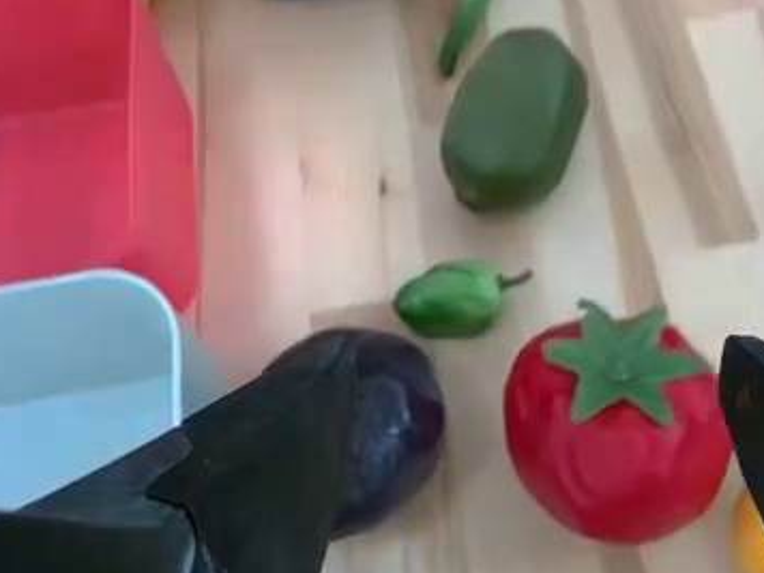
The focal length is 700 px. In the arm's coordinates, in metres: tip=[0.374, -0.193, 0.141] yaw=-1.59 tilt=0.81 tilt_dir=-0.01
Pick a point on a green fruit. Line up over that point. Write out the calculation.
Green fruit: at (513, 116)
Spot straight below the gripper: (513, 478)
Gap right in the image ≈ 0.003 m
Gap up in the image ≈ 0.122 m
Image right, in the arm's axes = (cos(yaw), sin(yaw)) = (cos(-1.59), sin(-1.59)) = (-0.019, -1.000)
Image up, in the arm's axes = (-sin(yaw), cos(yaw)) = (1.000, -0.019)
Move = gap right * image right + gap up * image up = 0.003 * (-0.019, -1.000) + 0.122 * (1.000, -0.019) = (0.122, -0.005) m
Target = tip + move = (0.374, -0.193) + (0.122, -0.005) = (0.496, -0.198) m
Length of the move = sqrt(0.122^2 + (-0.005)^2) = 0.122 m
Lined up before the move (within 0.02 m)? 0.122 >= 0.02, so no
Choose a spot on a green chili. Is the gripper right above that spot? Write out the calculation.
Green chili: at (468, 20)
Spot straight below the gripper: (513, 478)
Gap right in the image ≈ -0.014 m
Gap up in the image ≈ 0.200 m
Image right, in the arm's axes = (cos(yaw), sin(yaw)) = (cos(-1.59), sin(-1.59)) = (-0.019, -1.000)
Image up, in the arm's axes = (-sin(yaw), cos(yaw)) = (1.000, -0.019)
Move = gap right * image right + gap up * image up = -0.014 * (-0.019, -1.000) + 0.200 * (1.000, -0.019) = (0.200, 0.010) m
Target = tip + move = (0.374, -0.193) + (0.200, 0.010) = (0.574, -0.183) m
Length of the move = sqrt(0.200^2 + 0.010^2) = 0.200 m
Lined up (within 0.02 m)? 0.200 >= 0.02, so no
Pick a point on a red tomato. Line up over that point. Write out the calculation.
Red tomato: at (614, 421)
Spot straight below the gripper: (513, 478)
Gap right in the image ≈ 0.026 m
Gap up in the image ≈ 0.010 m
Image right, in the arm's axes = (cos(yaw), sin(yaw)) = (cos(-1.59), sin(-1.59)) = (-0.019, -1.000)
Image up, in the arm's axes = (-sin(yaw), cos(yaw)) = (1.000, -0.019)
Move = gap right * image right + gap up * image up = 0.026 * (-0.019, -1.000) + 0.010 * (1.000, -0.019) = (0.010, -0.026) m
Target = tip + move = (0.374, -0.193) + (0.010, -0.026) = (0.384, -0.219) m
Length of the move = sqrt(0.010^2 + (-0.026)^2) = 0.028 m
Lined up before the move (within 0.02 m)? 0.028 >= 0.02, so no
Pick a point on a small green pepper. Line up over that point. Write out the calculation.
Small green pepper: at (458, 297)
Spot straight below the gripper: (513, 478)
Gap right in the image ≈ -0.017 m
Gap up in the image ≈ 0.064 m
Image right, in the arm's axes = (cos(yaw), sin(yaw)) = (cos(-1.59), sin(-1.59)) = (-0.019, -1.000)
Image up, in the arm's axes = (-sin(yaw), cos(yaw)) = (1.000, -0.019)
Move = gap right * image right + gap up * image up = -0.017 * (-0.019, -1.000) + 0.064 * (1.000, -0.019) = (0.064, 0.016) m
Target = tip + move = (0.374, -0.193) + (0.064, 0.016) = (0.438, -0.177) m
Length of the move = sqrt(0.064^2 + 0.016^2) = 0.066 m
Lined up before the move (within 0.02 m)? 0.066 >= 0.02, so no
